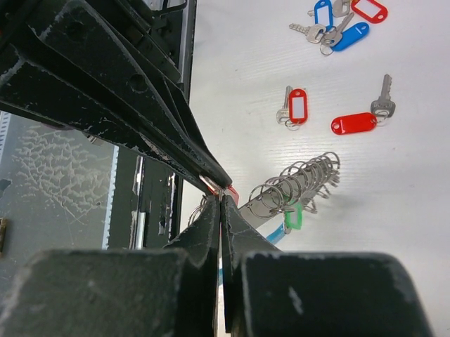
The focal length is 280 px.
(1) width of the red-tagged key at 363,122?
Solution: Roughly 2.1 cm.
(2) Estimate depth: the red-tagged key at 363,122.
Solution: Roughly 31.4 cm.
